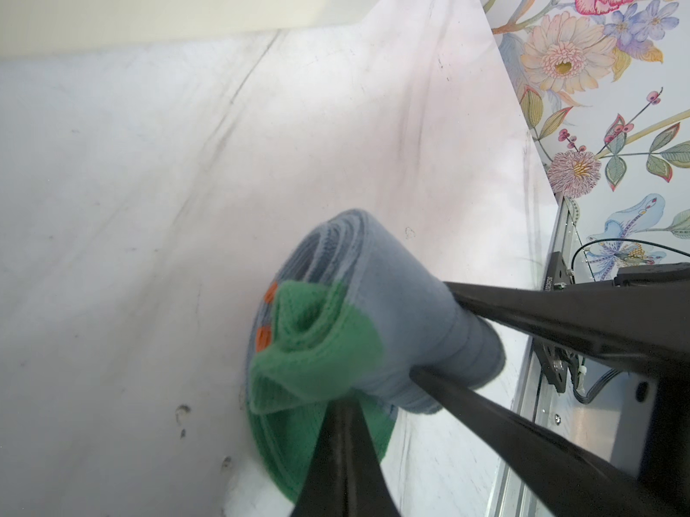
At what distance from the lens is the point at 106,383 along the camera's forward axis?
8.7 cm

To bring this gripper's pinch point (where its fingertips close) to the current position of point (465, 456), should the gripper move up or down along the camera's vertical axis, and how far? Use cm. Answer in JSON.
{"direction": "down", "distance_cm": 7.6}

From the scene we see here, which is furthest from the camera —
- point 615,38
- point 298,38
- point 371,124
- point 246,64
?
point 615,38

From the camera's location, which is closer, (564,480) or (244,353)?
(564,480)

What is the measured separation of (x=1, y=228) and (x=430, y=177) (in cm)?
23.7

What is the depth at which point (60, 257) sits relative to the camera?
0.278 ft

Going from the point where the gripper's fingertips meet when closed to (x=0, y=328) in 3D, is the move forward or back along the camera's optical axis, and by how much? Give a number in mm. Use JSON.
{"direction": "back", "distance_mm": 20}

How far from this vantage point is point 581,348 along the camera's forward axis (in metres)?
0.099

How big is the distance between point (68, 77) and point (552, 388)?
1.440 feet

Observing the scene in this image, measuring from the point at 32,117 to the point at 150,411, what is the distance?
91mm

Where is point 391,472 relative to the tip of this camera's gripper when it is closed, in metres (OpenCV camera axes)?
(0.025, 0.056, 0.058)

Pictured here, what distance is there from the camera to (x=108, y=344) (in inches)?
3.49

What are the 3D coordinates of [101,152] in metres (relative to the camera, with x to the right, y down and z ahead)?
(-0.081, -0.033, 0.095)

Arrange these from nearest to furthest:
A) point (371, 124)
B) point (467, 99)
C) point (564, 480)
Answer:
point (564, 480)
point (371, 124)
point (467, 99)

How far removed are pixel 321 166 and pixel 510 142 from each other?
0.373 m

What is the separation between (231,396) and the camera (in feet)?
0.357

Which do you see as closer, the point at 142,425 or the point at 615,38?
the point at 142,425

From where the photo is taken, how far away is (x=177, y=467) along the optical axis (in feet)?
0.310

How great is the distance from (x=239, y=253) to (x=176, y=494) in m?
0.078

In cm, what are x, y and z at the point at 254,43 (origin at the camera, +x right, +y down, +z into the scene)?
(-4.6, -10.3, 14.5)

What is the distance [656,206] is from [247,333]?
72.7 cm

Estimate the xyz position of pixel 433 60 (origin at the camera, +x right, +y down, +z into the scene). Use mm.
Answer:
(91, -190, 292)

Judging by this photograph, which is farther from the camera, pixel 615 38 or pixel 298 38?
pixel 615 38

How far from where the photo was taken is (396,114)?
0.734 feet

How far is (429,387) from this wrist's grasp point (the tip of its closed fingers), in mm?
31

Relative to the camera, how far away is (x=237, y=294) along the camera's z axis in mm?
117

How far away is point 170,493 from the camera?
9.2 centimetres
